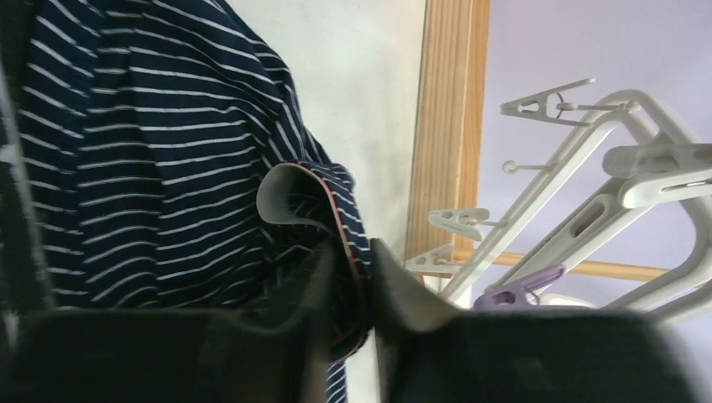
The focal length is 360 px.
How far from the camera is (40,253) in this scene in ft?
0.313

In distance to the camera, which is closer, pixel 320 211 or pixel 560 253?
pixel 320 211

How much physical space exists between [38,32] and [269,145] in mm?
84

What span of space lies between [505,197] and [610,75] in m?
0.283

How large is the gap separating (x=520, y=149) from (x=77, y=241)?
2.461ft

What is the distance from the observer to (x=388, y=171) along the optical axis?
0.351 metres

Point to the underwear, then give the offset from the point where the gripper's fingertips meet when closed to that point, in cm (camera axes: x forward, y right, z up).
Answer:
(126, 152), offset (-3.1, -7.3, 3.3)

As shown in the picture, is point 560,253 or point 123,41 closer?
point 123,41

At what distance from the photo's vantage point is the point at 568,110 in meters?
0.225

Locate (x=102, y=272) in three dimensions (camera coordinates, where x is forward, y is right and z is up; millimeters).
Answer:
(119, -84, -23)

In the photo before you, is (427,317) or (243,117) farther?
(243,117)

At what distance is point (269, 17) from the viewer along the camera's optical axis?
0.577 ft

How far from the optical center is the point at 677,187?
14.9 cm

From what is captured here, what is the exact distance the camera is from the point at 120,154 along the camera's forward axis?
0.386ft

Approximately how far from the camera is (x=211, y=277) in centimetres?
14.8

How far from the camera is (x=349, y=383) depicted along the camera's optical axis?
0.953 feet

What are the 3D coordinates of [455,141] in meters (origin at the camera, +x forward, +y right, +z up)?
(0.410, 0.114, 0.069)

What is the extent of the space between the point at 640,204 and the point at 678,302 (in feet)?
0.184
